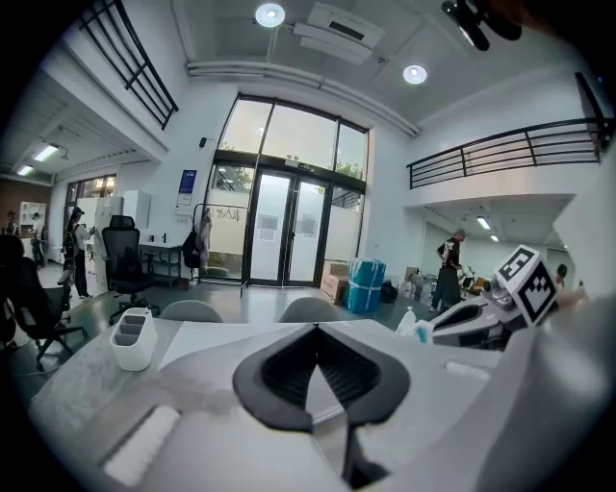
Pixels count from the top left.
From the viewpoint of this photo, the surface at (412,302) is 2.9 metres away.
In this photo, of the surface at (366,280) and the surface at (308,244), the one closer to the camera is the surface at (366,280).
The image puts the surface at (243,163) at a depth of 2.4 metres.
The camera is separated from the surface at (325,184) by 2.9 metres.
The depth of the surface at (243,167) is 2.4 metres.
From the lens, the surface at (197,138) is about 1.8 metres away.
